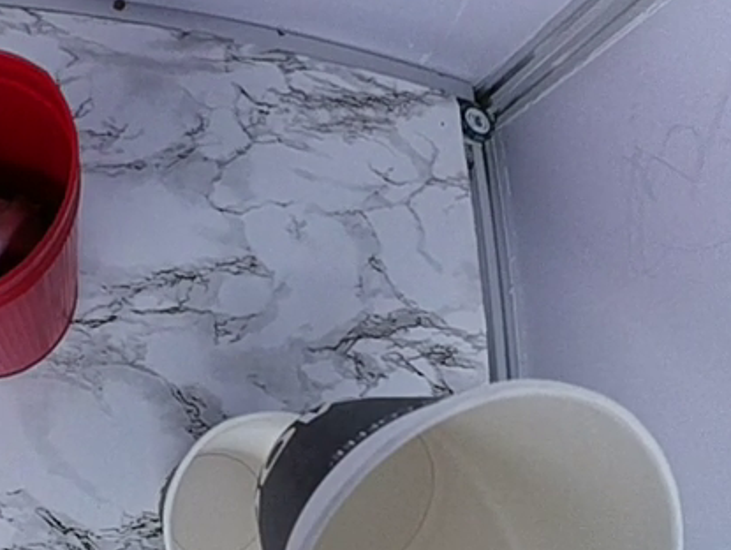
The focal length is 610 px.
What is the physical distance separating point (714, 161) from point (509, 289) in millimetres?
213

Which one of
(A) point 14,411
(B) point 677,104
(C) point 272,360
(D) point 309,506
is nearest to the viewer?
(D) point 309,506

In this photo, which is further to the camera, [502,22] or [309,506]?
[502,22]

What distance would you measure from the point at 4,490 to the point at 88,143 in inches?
8.60

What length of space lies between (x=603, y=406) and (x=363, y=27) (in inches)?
16.95

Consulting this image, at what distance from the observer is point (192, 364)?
1.119 feet

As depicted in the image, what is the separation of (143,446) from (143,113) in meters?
0.22

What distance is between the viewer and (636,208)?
42.0 centimetres

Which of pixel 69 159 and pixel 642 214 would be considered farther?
pixel 642 214

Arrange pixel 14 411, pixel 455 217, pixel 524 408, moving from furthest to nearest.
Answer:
pixel 455 217, pixel 14 411, pixel 524 408

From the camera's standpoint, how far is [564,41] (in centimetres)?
46.6

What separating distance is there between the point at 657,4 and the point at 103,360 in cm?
45.9

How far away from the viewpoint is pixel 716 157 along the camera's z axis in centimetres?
35.7

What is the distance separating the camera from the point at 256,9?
441mm

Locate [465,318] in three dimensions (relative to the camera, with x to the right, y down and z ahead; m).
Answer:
(0.074, 0.031, 0.441)

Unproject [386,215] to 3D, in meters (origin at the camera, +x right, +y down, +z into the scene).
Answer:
(0.015, -0.042, 0.438)

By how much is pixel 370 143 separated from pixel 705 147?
0.24 m

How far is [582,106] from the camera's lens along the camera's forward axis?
18.79 inches

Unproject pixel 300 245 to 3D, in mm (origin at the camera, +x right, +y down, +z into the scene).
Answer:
(-43, -19, 398)

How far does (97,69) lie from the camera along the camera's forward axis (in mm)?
371

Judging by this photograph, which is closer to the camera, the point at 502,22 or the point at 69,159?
the point at 69,159

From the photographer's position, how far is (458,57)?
20.30 inches

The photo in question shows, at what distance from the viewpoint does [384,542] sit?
0.19 m
